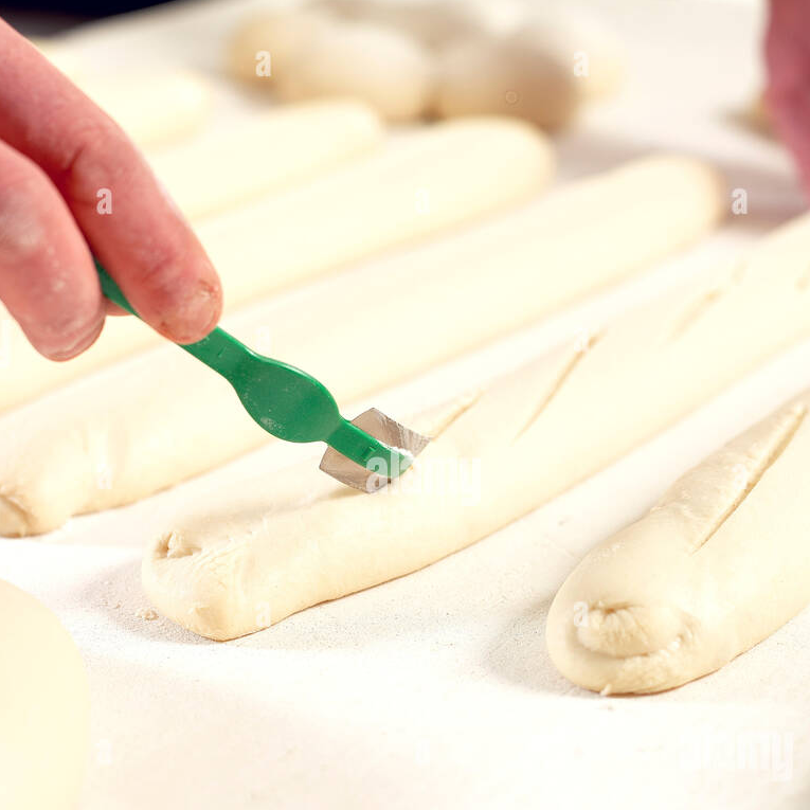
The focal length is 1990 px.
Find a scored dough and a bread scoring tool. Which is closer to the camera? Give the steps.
Scored dough: pixel (528, 426), depth ≈ 76.1 cm
Bread scoring tool: pixel (301, 408), depth ≈ 66.2 cm
Compare the depths: 66.2 < 76.1
Closer to the camera: bread scoring tool
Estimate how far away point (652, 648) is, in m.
0.647
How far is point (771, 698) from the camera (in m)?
0.657
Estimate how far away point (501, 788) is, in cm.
61.8
